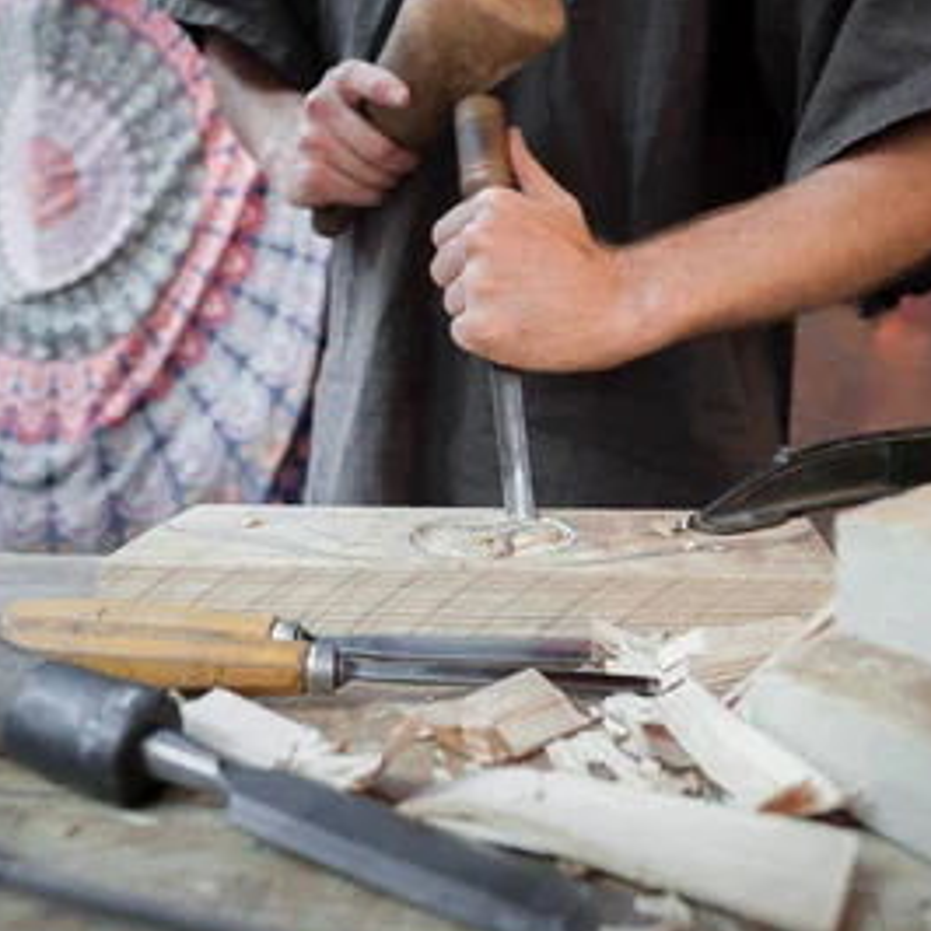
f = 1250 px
[INFO] the wood chip at x=659, y=841 physical width: 0.03 m.
[INFO] true length of the wooden block at x=474, y=589: 0.34 m.
[INFO] measured depth of the wood shaving at x=278, y=743: 0.45 m.
[INFO] length (the wood chip at x=659, y=841): 0.14 m.
